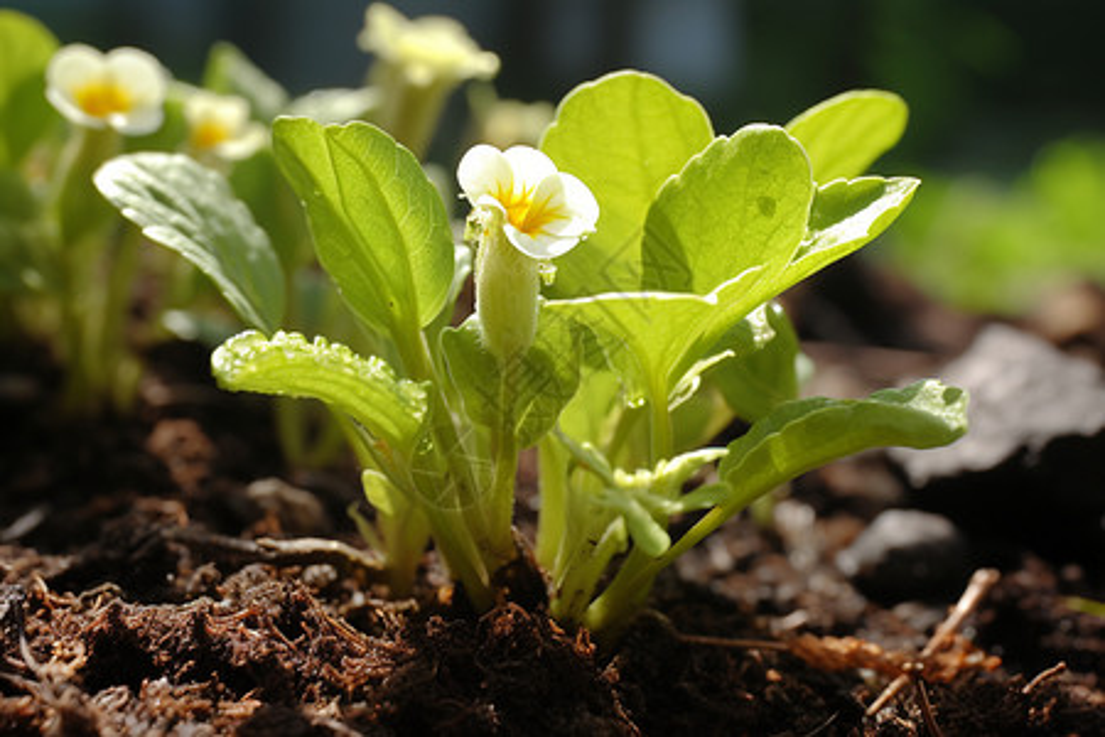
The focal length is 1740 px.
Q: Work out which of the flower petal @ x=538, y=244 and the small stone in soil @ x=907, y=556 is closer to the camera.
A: The flower petal
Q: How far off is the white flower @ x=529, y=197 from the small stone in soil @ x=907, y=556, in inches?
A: 6.4 inches
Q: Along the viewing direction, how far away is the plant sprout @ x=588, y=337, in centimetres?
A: 33.1 centimetres
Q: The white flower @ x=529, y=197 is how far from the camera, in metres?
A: 0.306 metres
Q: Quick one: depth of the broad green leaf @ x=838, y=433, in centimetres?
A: 30.5 centimetres
